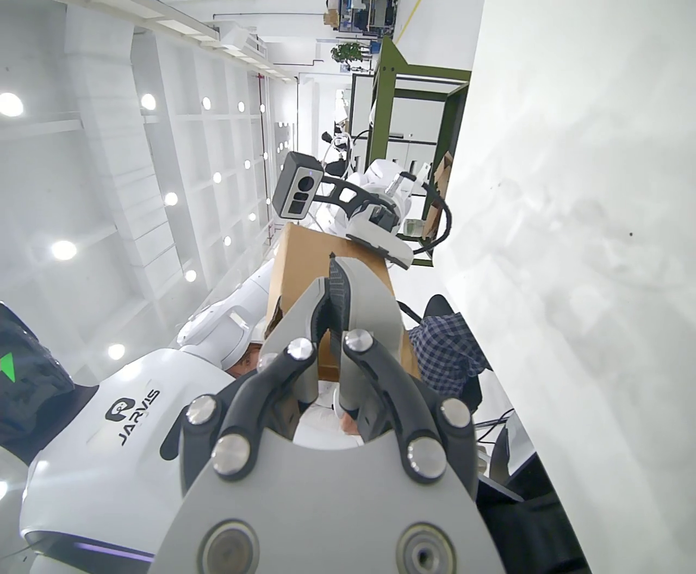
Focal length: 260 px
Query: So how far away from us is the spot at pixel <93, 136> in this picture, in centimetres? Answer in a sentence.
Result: The estimated depth of the spot at pixel <93, 136> from the camera is 346.5 centimetres.
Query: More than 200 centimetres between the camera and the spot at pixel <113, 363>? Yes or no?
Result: Yes
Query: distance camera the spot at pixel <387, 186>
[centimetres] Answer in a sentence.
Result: The distance from the camera to the spot at pixel <387, 186> is 33.1 centimetres.
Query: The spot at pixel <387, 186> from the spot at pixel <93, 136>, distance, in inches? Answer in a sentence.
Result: A string stretched from the spot at pixel <387, 186> to the spot at pixel <93, 136> would measure 202.8 inches.
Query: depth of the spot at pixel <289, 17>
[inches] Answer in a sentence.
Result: The spot at pixel <289, 17> appears at a camera distance of 189.7 inches.
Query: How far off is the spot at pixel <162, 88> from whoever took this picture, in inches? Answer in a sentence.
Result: The z-distance from the camera to the spot at pixel <162, 88> is 161.6 inches.
